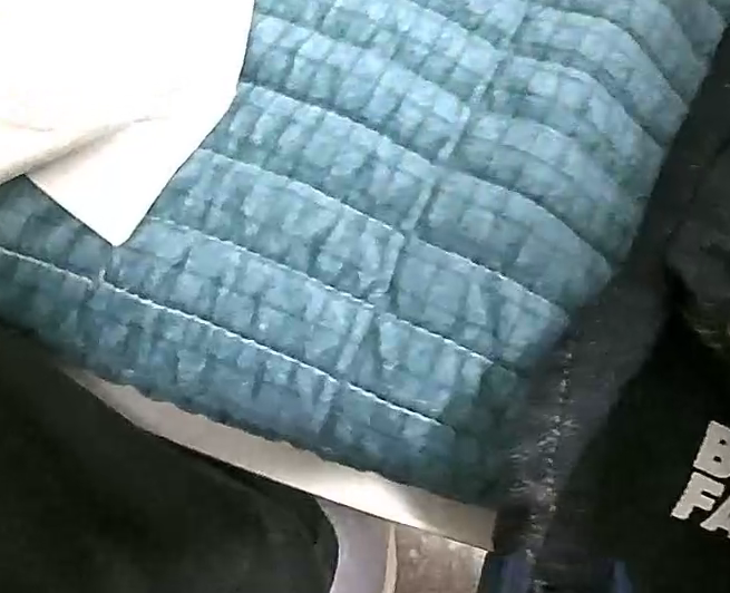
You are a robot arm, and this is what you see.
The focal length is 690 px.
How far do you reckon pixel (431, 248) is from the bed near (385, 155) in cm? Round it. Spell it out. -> three centimetres
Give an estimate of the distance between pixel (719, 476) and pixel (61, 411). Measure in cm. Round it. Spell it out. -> sixteen centimetres
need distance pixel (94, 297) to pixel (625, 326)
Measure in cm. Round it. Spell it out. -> thirteen centimetres
